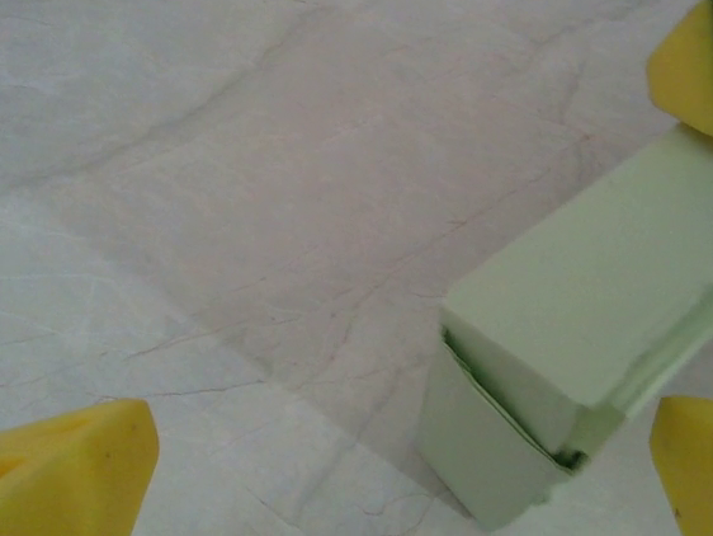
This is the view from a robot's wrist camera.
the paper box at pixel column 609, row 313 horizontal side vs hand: right
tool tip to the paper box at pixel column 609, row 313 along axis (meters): 0.013
